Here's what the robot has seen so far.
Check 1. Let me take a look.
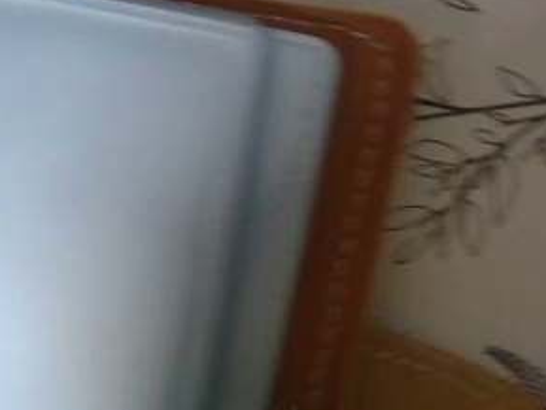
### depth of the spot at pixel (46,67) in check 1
The depth of the spot at pixel (46,67) in check 1 is 9.9 centimetres.

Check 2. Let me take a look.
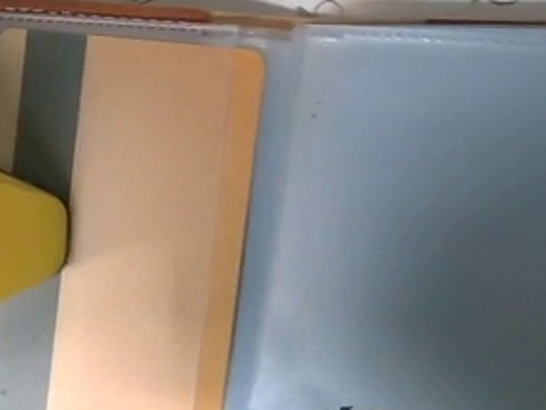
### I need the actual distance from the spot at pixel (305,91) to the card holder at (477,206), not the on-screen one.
The distance separating the spot at pixel (305,91) and the card holder at (477,206) is roughly 3.5 centimetres.

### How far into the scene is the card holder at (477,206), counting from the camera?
The distance between the camera and the card holder at (477,206) comes out to 11.9 centimetres.

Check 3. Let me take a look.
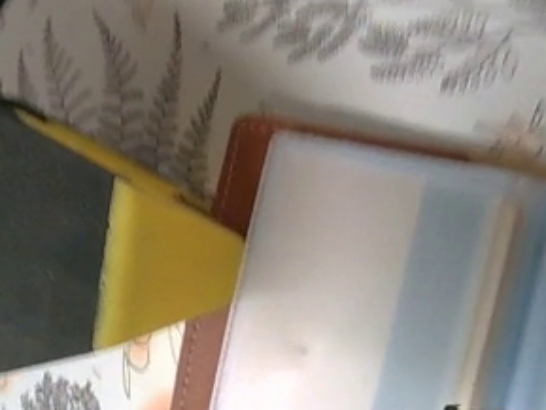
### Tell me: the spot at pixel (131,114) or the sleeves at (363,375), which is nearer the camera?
Between the sleeves at (363,375) and the spot at pixel (131,114), the nearer to the camera turns out to be the sleeves at (363,375).

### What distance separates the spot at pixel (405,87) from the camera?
The range from the camera to the spot at pixel (405,87) is 16.6 centimetres.

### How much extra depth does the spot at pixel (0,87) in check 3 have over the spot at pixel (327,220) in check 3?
Seen from the camera, the spot at pixel (0,87) in check 3 lies further off than the spot at pixel (327,220) in check 3 by about 11.9 centimetres.

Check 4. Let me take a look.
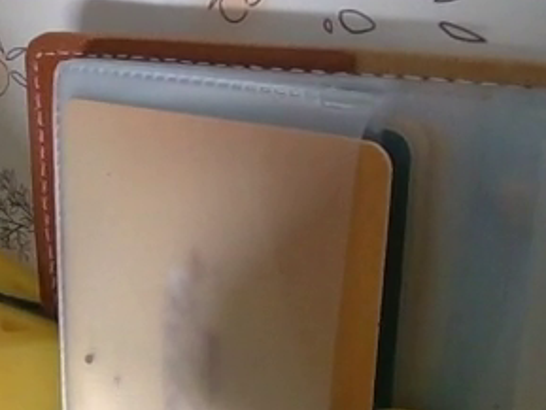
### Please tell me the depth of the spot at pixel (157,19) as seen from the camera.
Relative to the camera, the spot at pixel (157,19) sits at a depth of 11.6 centimetres.

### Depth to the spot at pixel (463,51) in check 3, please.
The camera sees the spot at pixel (463,51) in check 3 at a depth of 15.8 centimetres.

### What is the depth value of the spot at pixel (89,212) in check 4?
Along the camera's viewing axis, the spot at pixel (89,212) in check 4 is 11.1 centimetres out.

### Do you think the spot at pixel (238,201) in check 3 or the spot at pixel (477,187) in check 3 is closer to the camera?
In the depth comparison of the spot at pixel (238,201) in check 3 and the spot at pixel (477,187) in check 3, the closer one is the spot at pixel (477,187) in check 3.

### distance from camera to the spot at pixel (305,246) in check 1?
Seen from the camera, the spot at pixel (305,246) in check 1 lies at a depth of 9.9 centimetres.

